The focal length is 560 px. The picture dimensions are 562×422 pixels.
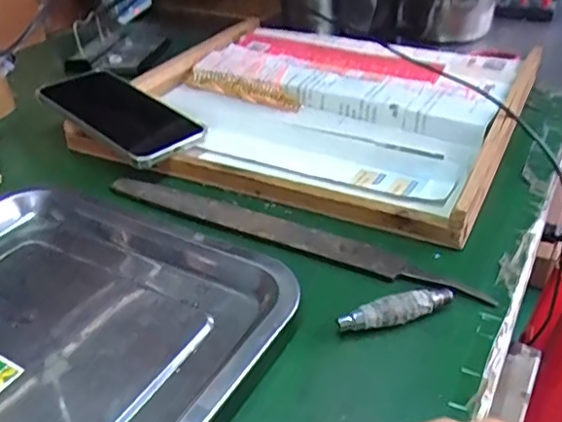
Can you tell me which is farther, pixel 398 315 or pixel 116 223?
pixel 116 223

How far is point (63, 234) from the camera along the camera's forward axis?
16.65 inches

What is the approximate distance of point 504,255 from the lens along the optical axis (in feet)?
1.24

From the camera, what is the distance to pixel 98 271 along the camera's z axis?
38.2 centimetres

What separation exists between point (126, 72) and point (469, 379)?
0.56 m

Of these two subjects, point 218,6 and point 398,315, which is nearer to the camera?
point 398,315

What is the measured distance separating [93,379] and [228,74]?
409mm

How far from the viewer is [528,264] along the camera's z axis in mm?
371

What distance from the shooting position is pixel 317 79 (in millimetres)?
592

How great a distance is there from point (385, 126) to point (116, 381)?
36.0cm

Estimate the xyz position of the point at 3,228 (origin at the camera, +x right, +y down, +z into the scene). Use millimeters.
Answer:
(-202, 12, 411)

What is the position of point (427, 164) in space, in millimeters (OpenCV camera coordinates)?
(117, -37, 450)

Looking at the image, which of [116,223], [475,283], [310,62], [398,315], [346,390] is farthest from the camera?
[310,62]

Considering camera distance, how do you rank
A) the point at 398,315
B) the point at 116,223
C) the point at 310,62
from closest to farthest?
the point at 398,315, the point at 116,223, the point at 310,62

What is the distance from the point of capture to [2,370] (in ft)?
1.01

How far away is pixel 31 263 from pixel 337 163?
0.26m

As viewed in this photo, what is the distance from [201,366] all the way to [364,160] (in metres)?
0.24

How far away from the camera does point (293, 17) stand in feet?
2.88

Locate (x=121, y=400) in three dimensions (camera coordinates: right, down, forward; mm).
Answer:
(-83, 98, 291)

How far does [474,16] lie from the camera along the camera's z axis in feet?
2.69

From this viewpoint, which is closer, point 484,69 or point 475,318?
point 475,318

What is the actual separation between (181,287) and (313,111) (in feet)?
0.93

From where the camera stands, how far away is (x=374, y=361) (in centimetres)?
30.8
